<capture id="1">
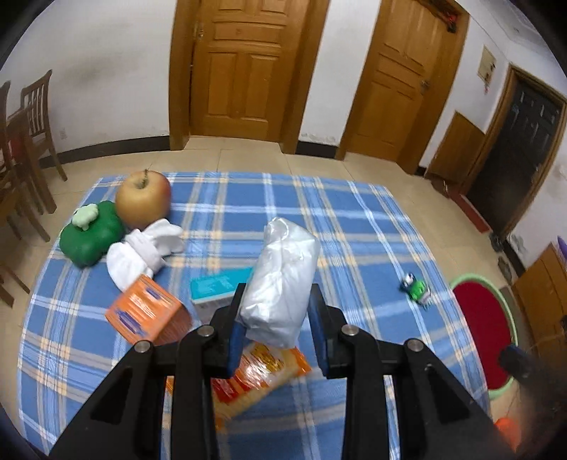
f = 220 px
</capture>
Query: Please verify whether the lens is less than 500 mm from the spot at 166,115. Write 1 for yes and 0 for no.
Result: 0
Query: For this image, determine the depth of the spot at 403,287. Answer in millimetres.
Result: 221 mm, roughly.
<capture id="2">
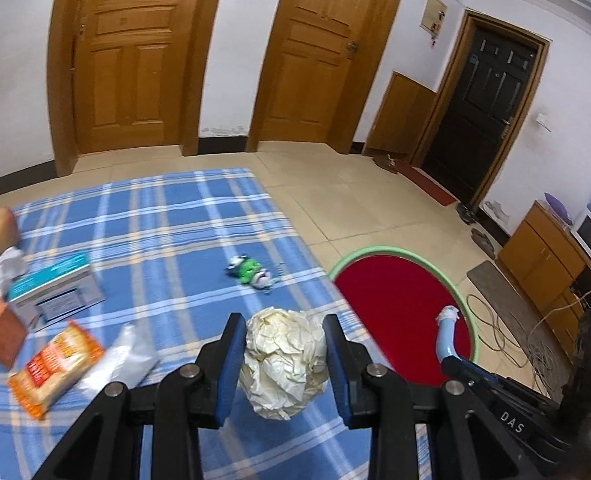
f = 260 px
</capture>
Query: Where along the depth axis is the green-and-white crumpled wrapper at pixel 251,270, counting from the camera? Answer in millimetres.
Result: I'd estimate 252 mm.
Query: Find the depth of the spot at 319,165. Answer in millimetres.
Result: I'd estimate 1924 mm.
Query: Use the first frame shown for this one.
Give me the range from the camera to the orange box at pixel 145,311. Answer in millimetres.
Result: 119 mm.
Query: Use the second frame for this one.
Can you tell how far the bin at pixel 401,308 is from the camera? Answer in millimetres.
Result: The depth is 438 mm.
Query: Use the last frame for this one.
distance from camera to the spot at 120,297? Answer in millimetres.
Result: Roughly 202 mm from the viewpoint.
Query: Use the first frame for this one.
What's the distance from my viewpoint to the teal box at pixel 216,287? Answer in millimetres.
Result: It's about 141 mm away.
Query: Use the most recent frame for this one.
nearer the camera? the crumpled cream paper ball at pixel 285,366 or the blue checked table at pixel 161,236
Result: The crumpled cream paper ball, it seems.
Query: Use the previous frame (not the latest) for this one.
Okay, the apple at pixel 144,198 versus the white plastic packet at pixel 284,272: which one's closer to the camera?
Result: The white plastic packet is nearer.
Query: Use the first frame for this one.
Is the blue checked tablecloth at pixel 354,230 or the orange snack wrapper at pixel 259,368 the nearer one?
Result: The closer one is the orange snack wrapper.
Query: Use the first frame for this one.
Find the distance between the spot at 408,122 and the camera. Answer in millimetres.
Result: Estimated at 1726 mm.
